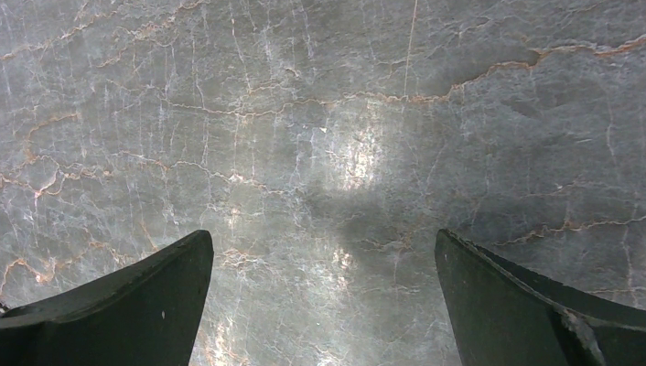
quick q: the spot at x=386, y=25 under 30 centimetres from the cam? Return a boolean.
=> True
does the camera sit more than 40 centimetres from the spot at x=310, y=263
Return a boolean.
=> False
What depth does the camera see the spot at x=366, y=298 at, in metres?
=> 0.171
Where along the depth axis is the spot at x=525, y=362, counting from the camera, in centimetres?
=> 8.2
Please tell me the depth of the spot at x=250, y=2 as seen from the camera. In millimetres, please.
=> 181
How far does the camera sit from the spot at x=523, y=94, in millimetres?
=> 134
